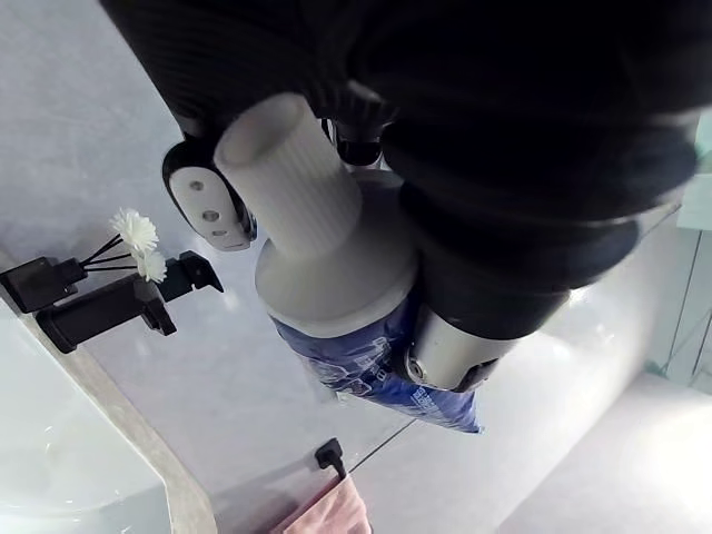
Checking point (679, 382) against point (421, 236), the farther from the camera turns out to be point (679, 382).
Point (208, 248) appears at a camera distance of 47.6 centimeters.
Measured from the camera, point (362, 477) is 79.7 centimeters away.
The vector from point (681, 371) to point (208, 248) has a length of 196.4 centimeters.
A straight line from point (679, 382) to point (421, 236) would be 205.4 centimeters long.
